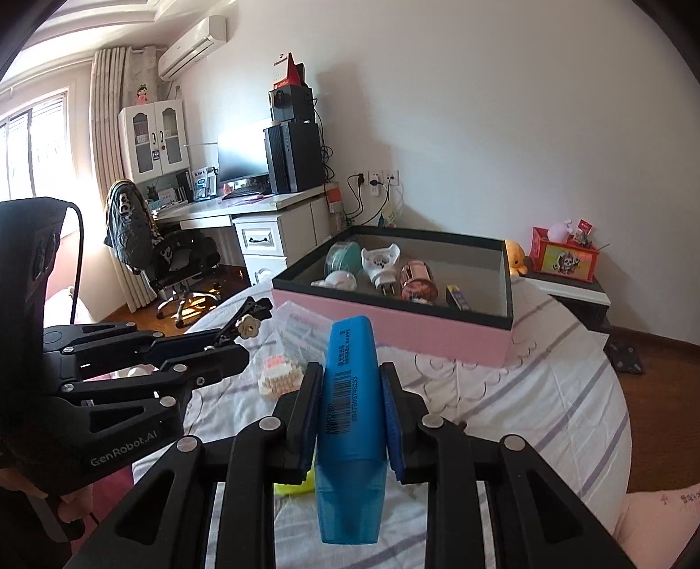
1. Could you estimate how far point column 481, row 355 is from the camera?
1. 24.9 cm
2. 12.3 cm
1.
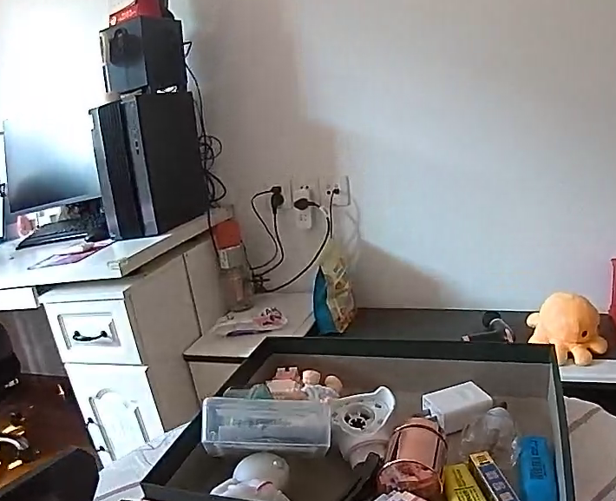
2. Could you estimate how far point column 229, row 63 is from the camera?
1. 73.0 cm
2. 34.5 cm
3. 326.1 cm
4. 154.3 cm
4.
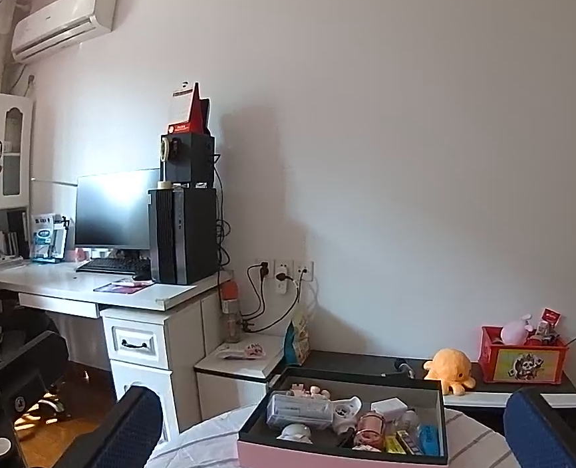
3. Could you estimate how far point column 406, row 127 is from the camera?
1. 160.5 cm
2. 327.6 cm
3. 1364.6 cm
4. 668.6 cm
1.
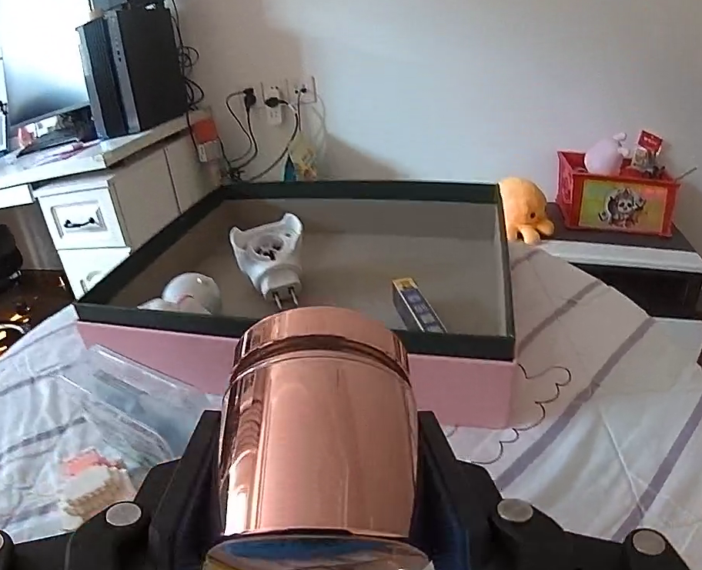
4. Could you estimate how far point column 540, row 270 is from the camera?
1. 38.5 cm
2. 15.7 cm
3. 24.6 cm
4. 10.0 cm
1.
